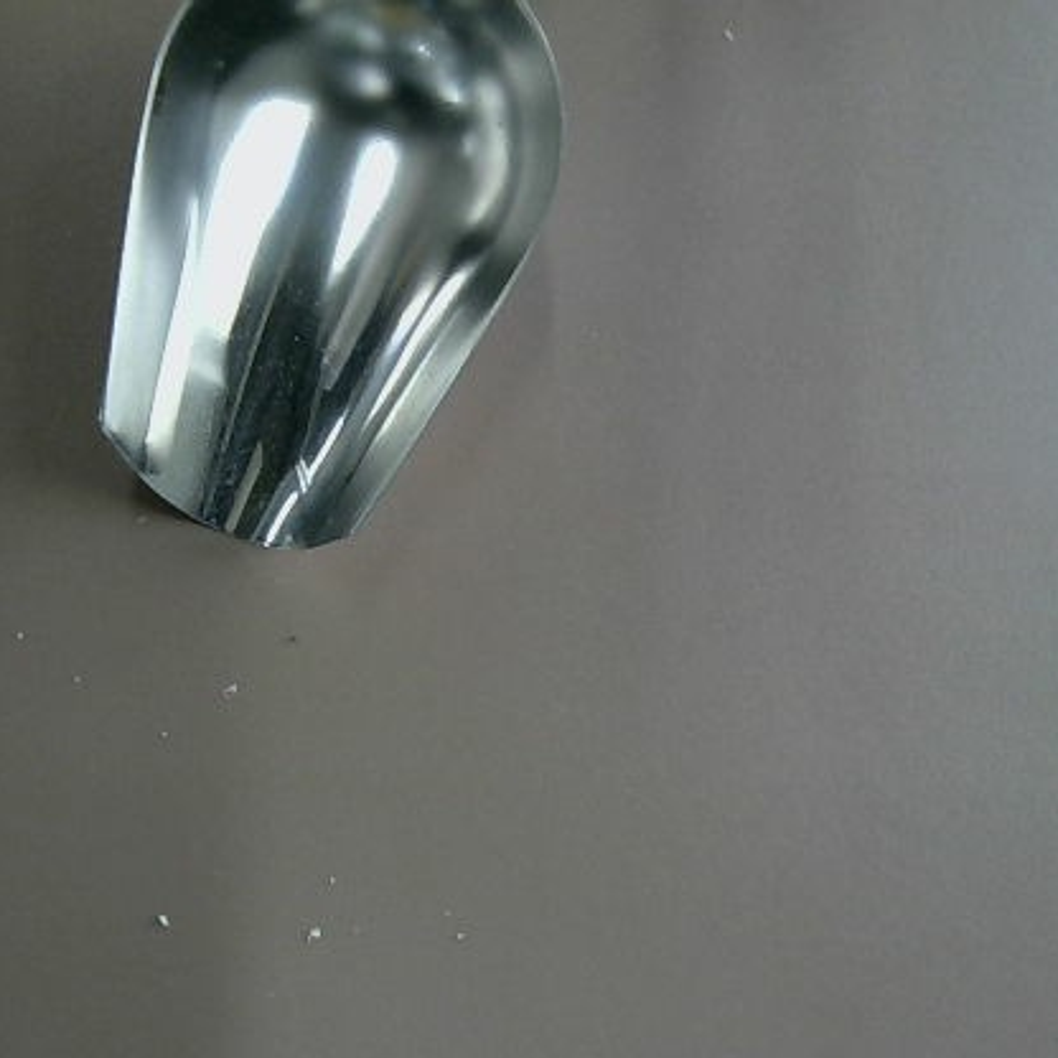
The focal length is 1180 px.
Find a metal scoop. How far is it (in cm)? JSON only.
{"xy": [331, 253], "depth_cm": 28.6}
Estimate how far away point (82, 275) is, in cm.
30.9
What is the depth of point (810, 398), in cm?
31.5
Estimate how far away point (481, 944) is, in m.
0.310
